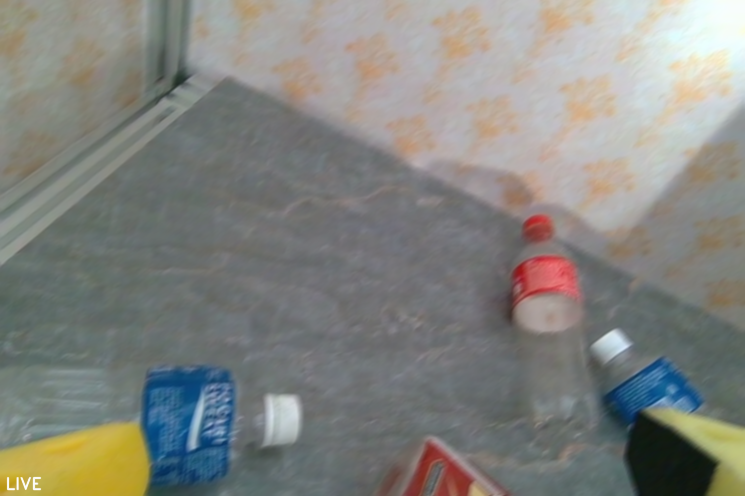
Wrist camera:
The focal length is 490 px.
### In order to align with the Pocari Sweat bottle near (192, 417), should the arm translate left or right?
Left.

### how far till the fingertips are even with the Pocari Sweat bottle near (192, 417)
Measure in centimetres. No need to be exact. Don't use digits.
Thirteen centimetres.

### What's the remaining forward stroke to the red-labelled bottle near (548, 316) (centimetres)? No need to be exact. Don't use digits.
Thirty-one centimetres.

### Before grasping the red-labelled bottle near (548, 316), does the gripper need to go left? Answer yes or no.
No.

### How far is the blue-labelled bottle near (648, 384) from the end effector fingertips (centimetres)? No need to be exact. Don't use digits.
Forty centimetres.

